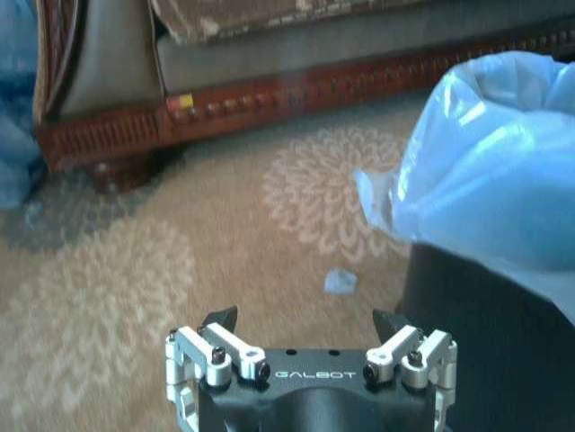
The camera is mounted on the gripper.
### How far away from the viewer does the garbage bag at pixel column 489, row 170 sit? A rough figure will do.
0.21m

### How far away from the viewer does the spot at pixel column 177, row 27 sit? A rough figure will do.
0.56m

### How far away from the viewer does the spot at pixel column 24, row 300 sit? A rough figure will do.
0.51m

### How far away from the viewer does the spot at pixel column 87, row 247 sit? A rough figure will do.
0.60m

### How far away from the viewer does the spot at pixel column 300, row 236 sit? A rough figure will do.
0.58m

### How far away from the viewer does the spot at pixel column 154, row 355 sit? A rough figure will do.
0.43m

